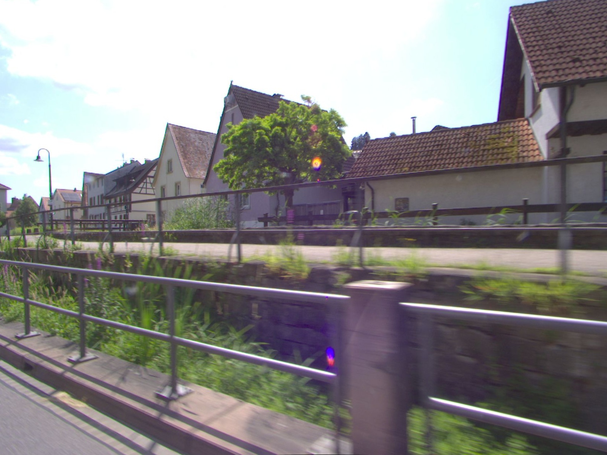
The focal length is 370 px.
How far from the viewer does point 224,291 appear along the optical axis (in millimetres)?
5364

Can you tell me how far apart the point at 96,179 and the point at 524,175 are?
70.0m

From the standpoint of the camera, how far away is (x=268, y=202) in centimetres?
2315

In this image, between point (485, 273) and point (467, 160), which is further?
point (467, 160)

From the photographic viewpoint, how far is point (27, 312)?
645 centimetres

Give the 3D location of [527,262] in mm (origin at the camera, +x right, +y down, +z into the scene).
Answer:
(2349, 355, 3809)

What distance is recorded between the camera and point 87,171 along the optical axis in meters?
74.8

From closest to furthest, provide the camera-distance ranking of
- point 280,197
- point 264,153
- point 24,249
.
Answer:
point 24,249 < point 264,153 < point 280,197

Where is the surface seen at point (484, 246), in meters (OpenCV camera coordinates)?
(2.98, 0.30, 6.01)

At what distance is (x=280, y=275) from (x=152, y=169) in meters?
55.4

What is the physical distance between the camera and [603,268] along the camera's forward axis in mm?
3331

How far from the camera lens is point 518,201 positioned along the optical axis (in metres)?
11.8

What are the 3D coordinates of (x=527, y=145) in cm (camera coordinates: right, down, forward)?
(729, -256, 1187)

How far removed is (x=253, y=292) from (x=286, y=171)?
12252 millimetres

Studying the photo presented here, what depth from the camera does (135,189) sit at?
53443 mm

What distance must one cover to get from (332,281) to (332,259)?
79cm

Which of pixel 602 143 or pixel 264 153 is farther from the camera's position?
pixel 264 153

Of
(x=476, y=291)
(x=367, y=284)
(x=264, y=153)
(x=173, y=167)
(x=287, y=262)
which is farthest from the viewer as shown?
(x=173, y=167)

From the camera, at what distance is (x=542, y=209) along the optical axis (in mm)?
9511

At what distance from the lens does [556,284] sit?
9.28ft

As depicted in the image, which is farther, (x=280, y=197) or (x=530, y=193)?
(x=280, y=197)

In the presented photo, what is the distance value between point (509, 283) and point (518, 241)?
3.22 meters

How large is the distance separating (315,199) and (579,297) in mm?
22836
